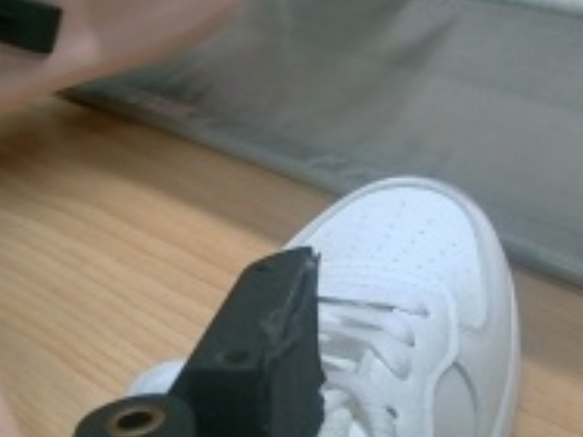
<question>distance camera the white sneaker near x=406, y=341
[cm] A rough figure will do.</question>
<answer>17 cm</answer>
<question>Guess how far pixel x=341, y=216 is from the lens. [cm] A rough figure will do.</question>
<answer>25 cm</answer>
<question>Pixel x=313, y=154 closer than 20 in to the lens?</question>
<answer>yep</answer>
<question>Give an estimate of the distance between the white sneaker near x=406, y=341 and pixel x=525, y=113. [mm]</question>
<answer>249 mm</answer>
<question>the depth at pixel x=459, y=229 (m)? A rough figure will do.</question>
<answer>0.23 m</answer>
